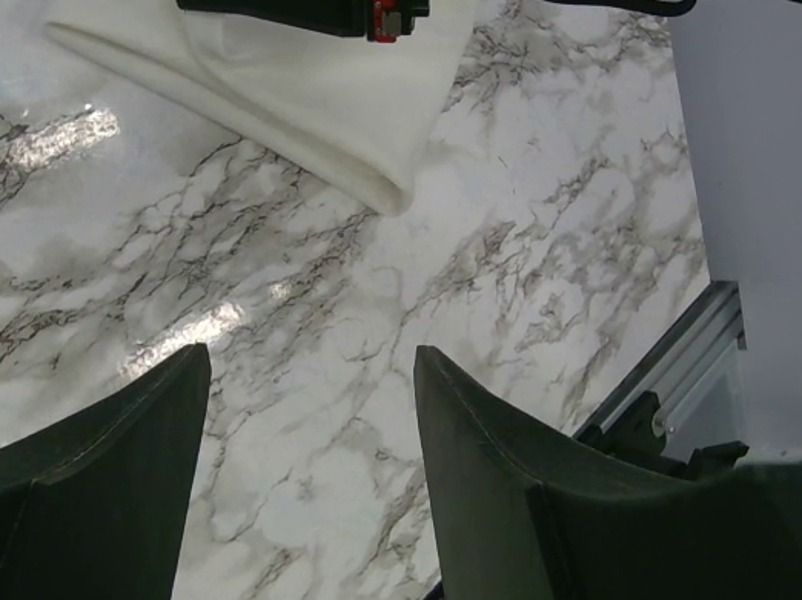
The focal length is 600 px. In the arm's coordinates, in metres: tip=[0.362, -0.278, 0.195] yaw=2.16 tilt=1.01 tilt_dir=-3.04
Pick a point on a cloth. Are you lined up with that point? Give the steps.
Cloth: at (347, 106)
Going straight down, the gripper lands at: (108, 313)
Error right in the picture ~ 0.122 m
Error up in the picture ~ 0.111 m
Picture right, in the arm's axes = (cos(yaw), sin(yaw)) = (cos(2.16), sin(2.16)) = (-0.556, 0.831)
Picture up, in the arm's axes = (-sin(yaw), cos(yaw)) = (-0.831, -0.556)
Move = error right * picture right + error up * picture up = 0.122 * (-0.556, 0.831) + 0.111 * (-0.831, -0.556) = (-0.160, 0.040) m
Target = tip + move = (0.362, -0.278) + (-0.160, 0.040) = (0.202, -0.238) m
Length of the move = sqrt((-0.160)**2 + 0.040**2) = 0.165 m
Lined up (within 0.02 m)? 0.165 >= 0.02, so no
